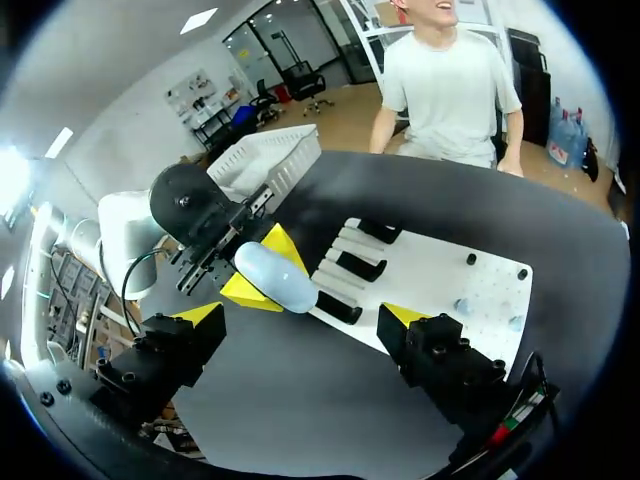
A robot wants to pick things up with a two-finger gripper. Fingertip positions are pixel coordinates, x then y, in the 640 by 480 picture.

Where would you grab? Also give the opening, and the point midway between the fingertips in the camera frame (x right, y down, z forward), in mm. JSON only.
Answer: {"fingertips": [[356, 285], [370, 257]], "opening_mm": 42, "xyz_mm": [70, 49, 262]}

